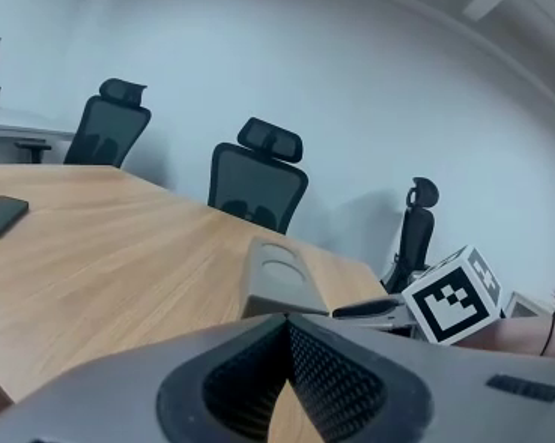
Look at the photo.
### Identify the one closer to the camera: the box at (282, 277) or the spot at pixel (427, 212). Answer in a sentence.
The box at (282, 277) is closest.

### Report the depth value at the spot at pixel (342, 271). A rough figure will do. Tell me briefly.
Somewhere near 70 cm.

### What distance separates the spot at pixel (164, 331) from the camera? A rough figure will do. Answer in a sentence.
It's 25 cm away.

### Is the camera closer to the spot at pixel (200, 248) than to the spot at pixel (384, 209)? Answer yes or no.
Yes.

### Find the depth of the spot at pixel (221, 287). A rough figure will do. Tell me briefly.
Close to 40 cm.

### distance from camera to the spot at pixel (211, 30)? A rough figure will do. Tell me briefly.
Around 140 cm.

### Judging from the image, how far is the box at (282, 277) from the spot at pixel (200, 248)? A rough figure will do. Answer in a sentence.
It comes to 23 cm.

